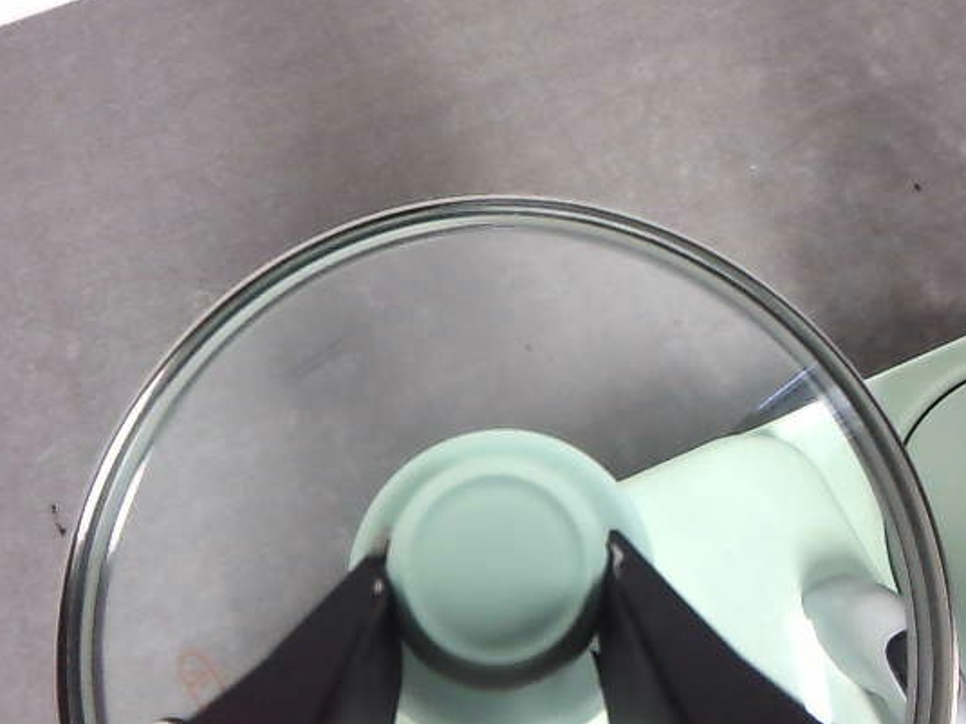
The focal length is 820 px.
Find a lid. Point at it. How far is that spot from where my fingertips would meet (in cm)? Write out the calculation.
Where the fingertips would meet: at (505, 564), depth ≈ 12.3 cm
Lid: at (443, 365), depth ≈ 39.5 cm
Ahead = object depth − fingertip depth = 39.5 − 12.3 = 27.2 cm
Right of the fingertips ≈ -2.8 cm
Down from the fingertips ≈ -3.0 cm
Distance = √(ahead² + right² + down²) = √(27.2² + (-2.8)² + (-3.0)²) = 27.5 cm
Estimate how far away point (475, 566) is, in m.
0.107
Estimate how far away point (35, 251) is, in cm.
41.6
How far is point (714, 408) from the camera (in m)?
0.389
